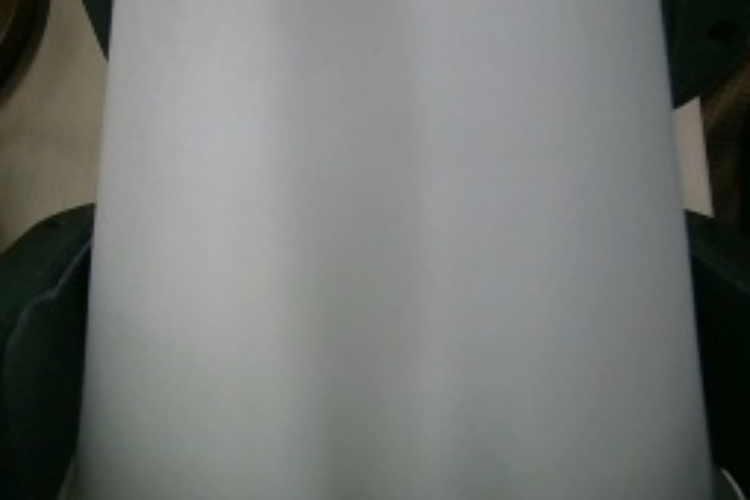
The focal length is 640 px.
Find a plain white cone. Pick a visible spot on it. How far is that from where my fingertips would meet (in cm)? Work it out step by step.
Where the fingertips would meet: pixel (363, 237), depth ≈ 11.4 cm
Plain white cone: pixel (392, 207), depth ≈ 5.4 cm
Forward = object depth − fingertip depth = 5.4 − 11.4 = -6.0 cm
Right of the fingertips ≈ -0.3 cm
Down from the fingertips ≈ -0.6 cm
Straight-line distance = √(forward² + right² + down²) = √((-6.0)² + (-0.3)² + (-0.6)²) = 6.0 cm
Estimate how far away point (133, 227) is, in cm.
6.3
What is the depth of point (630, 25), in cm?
6.3
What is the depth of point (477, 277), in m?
0.05
